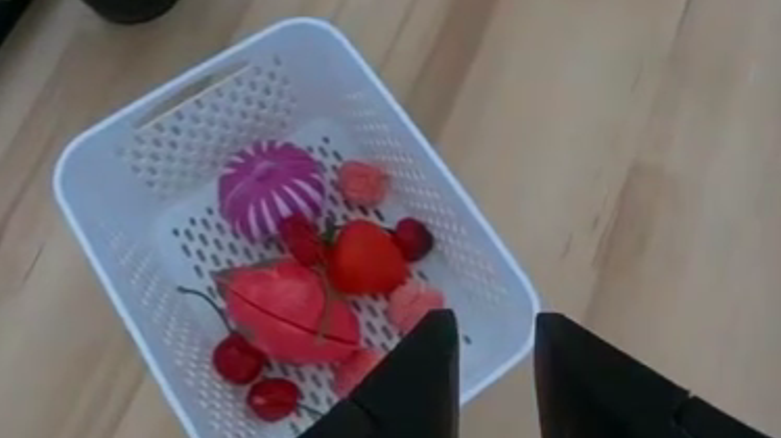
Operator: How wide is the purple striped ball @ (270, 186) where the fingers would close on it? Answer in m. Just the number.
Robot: 0.052
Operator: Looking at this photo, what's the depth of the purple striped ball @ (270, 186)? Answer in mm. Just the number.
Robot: 334
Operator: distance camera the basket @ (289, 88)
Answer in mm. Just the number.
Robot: 357
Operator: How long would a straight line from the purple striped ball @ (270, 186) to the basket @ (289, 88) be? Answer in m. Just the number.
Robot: 0.059
